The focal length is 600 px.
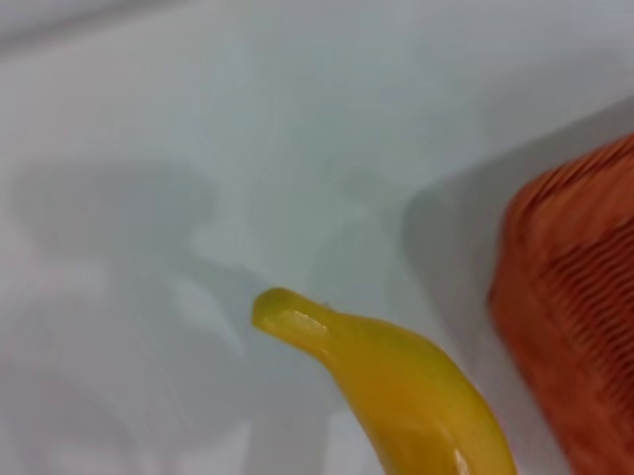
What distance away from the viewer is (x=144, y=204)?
1.126ft

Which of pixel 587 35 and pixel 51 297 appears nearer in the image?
pixel 51 297

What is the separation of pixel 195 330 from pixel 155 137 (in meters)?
0.12

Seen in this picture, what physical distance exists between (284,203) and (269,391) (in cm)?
10.9

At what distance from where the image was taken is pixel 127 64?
1.201 feet

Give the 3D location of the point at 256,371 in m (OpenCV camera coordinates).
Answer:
(-0.030, 0.072, 0.330)

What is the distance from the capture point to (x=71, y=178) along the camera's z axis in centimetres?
33.9

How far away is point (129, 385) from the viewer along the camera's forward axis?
1.040 ft

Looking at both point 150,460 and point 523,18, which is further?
point 523,18

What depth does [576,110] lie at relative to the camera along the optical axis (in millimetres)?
422

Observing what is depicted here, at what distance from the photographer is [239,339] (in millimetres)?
333

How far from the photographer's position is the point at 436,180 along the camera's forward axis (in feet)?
1.26

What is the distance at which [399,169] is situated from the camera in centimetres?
38.0

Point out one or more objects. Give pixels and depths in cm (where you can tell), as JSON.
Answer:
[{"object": "orange basket", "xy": [585, 318], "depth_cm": 37.0}, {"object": "banana", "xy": [396, 381]}]

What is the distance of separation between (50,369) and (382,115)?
0.24 metres

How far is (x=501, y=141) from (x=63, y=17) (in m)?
0.28

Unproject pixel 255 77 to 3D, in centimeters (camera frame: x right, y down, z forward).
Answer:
(-3.5, -10.2, 38.0)
